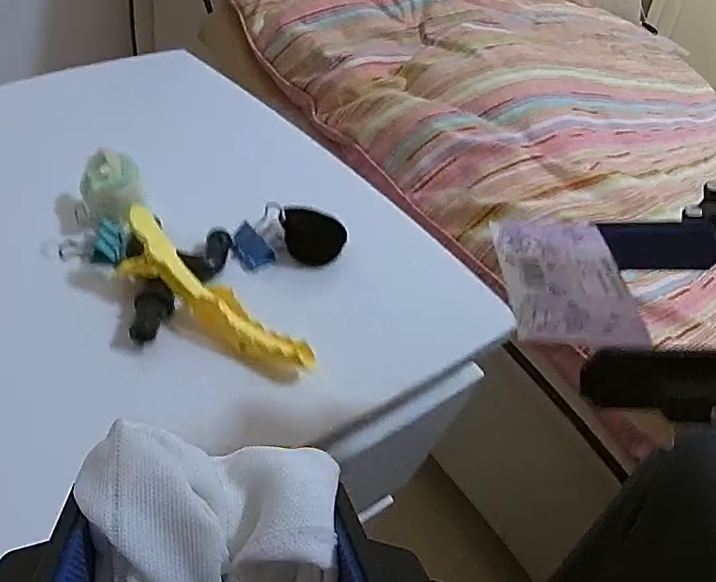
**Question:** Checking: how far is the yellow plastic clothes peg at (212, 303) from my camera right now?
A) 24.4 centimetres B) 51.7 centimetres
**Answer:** A

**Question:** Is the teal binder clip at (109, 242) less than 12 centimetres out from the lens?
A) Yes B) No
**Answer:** B

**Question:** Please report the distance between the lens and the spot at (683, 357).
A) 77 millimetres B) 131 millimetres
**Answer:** B

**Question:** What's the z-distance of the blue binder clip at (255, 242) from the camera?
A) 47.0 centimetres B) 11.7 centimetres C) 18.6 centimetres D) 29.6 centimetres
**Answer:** D

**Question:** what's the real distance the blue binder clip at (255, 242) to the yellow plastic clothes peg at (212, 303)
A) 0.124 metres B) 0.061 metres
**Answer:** B

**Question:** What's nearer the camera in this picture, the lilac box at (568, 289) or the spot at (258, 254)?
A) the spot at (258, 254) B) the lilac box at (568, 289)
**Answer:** B

